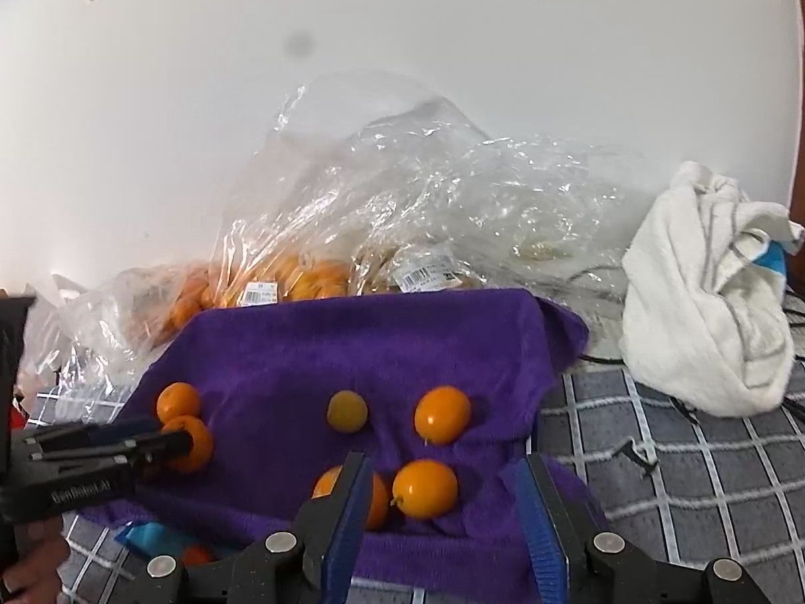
What's the yellow-green fruit at (x=345, y=413)'s width in millimeters?
=> ~27 millimetres
Need depth of the cloth at (x=704, y=332) from the camera. Give it in millimeters.
=> ~204 millimetres
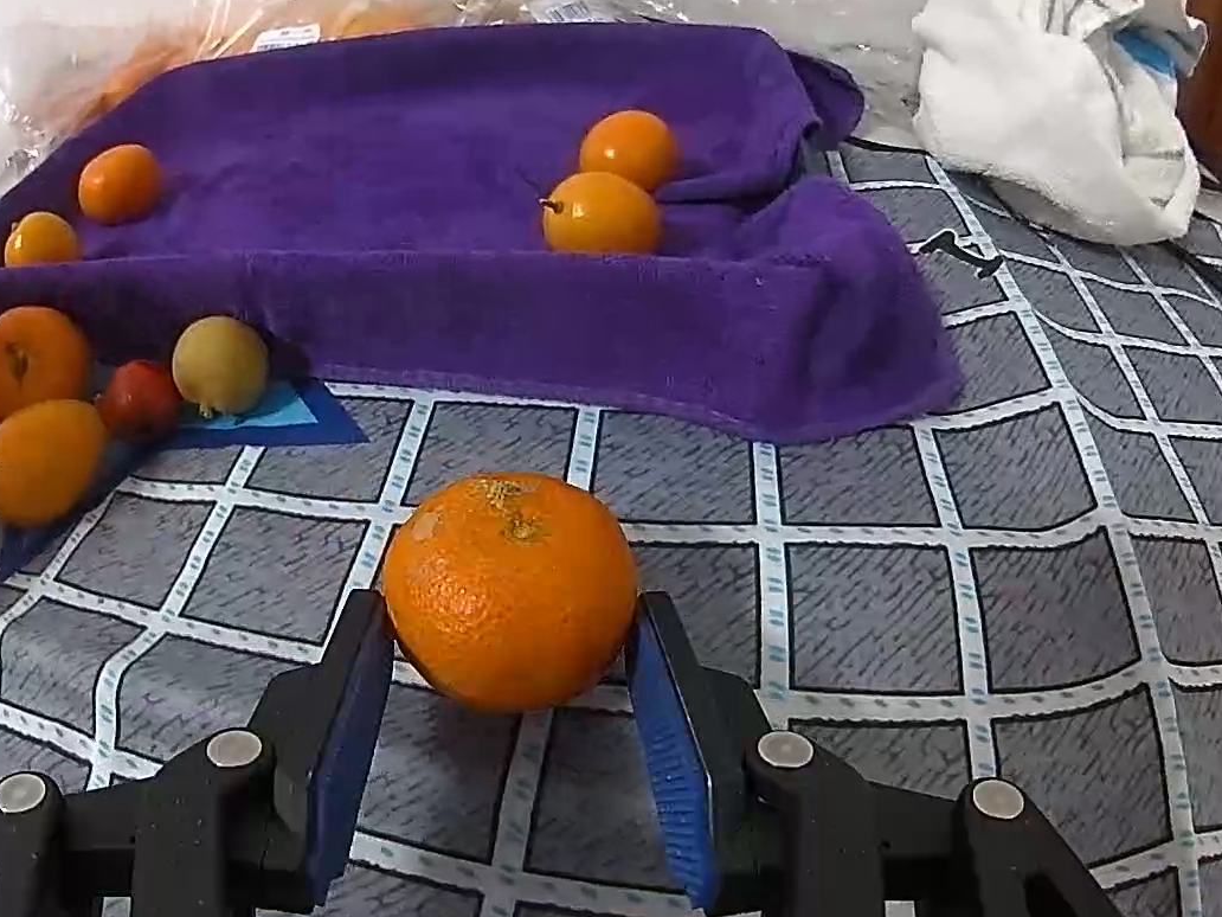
What's the oval orange fruit at (x=510, y=578)'s width in millimeters?
=> ~38 millimetres
Need depth of the purple towel at (x=353, y=193) from the camera. Give it in millimeters.
=> ~270 millimetres
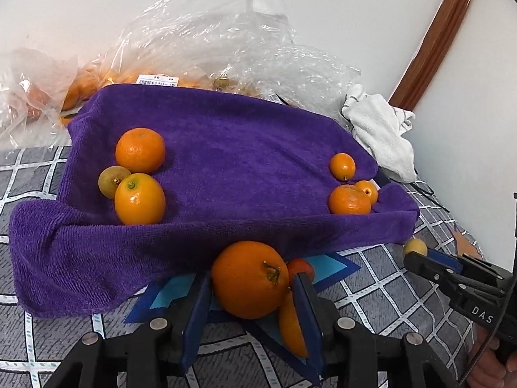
What's the orange at (x=248, y=273)'s width in millimeters?
=> ~37 millimetres
Need depth of the purple towel at (x=244, y=171) from the camera. Give it in millimeters.
=> ~218 millimetres
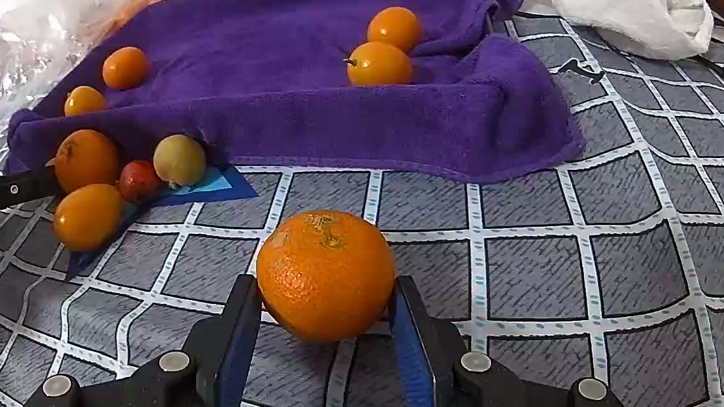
Need depth of the small red fruit at (x=139, y=180) from the camera. Give it in millimeters.
=> ~193 millimetres
